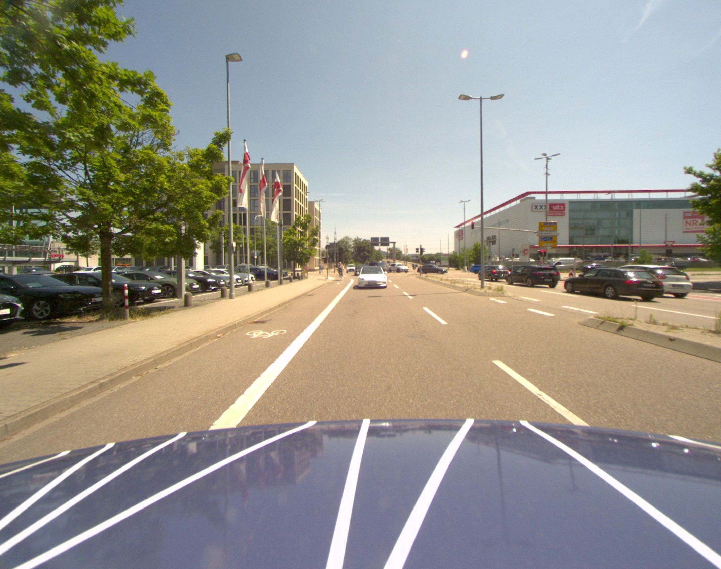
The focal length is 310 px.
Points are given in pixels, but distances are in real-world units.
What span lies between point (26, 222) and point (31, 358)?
4.25 meters

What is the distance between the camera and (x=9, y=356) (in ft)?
18.5

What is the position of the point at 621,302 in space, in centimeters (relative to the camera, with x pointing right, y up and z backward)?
(1132, -75, -1308)

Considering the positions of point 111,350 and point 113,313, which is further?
point 113,313

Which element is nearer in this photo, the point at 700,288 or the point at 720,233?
the point at 700,288

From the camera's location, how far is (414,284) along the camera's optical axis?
22.3m

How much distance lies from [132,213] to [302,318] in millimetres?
6937

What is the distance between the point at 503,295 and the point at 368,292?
741cm

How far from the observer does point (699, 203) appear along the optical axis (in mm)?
23756

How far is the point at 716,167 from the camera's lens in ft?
75.8

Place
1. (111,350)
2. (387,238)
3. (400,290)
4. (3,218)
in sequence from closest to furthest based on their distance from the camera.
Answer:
(111,350) < (3,218) < (400,290) < (387,238)

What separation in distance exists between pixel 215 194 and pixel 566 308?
1272cm

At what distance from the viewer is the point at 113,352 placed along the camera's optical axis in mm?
5898

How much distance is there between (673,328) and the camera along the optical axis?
7452 mm

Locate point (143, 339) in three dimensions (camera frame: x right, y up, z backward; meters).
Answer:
(-4.70, -1.18, -6.82)

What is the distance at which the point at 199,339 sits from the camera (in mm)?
6888

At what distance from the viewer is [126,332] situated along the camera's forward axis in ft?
24.5

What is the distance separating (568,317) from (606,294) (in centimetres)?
741

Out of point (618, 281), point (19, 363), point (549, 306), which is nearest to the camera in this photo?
point (19, 363)

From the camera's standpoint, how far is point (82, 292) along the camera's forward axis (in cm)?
994

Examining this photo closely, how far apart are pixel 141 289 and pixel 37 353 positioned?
727 cm

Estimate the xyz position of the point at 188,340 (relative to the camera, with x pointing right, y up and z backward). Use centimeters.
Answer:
(-371, -119, -677)

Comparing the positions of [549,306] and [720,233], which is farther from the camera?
[720,233]
